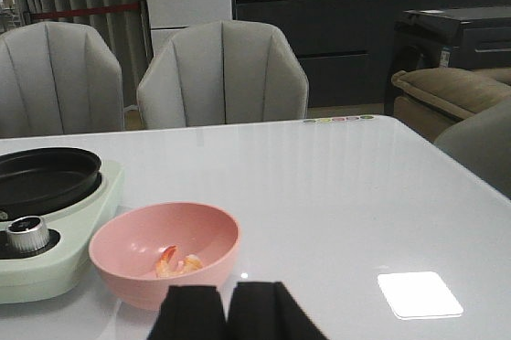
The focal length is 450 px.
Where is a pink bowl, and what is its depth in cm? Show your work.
Location: (125, 248)
Opposite edges: (100, 275), (238, 226)
Size in pixels = sqrt((238 - 100)^2 + (275 - 226)^2) = 146 px
Physical size: about 12.6 cm
Distance = focal length * physical size / size in pixels = 450 * 12.6 / 146 = 38.8 cm
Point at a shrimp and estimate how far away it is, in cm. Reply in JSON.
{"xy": [191, 263], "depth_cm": 42.8}
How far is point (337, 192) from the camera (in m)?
0.590
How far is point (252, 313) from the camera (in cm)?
10.1
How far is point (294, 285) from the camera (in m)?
0.417
